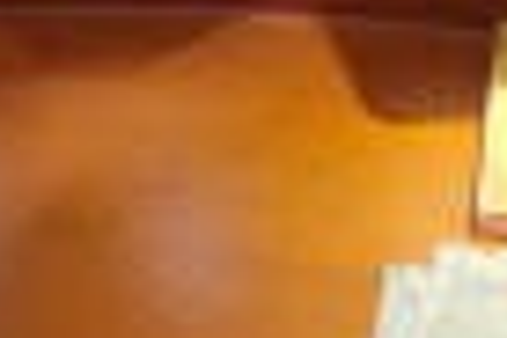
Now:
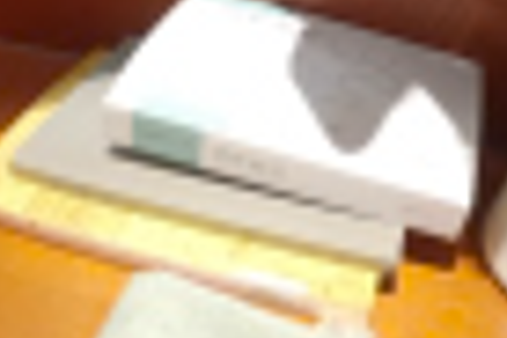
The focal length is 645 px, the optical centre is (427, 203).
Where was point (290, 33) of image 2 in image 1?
out of view
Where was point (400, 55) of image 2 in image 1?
out of view
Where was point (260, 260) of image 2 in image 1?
out of view
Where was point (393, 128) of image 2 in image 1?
out of view
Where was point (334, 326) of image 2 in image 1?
out of view
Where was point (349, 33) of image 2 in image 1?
out of view
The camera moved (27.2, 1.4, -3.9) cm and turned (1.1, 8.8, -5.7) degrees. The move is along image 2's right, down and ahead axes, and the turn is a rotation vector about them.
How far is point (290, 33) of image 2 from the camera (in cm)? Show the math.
In image 1: out of view, so can't triangulate
Depth by eye ≈ 42.8 cm
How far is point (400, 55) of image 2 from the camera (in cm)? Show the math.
In image 1: out of view, so can't triangulate
Depth by eye ≈ 44.8 cm
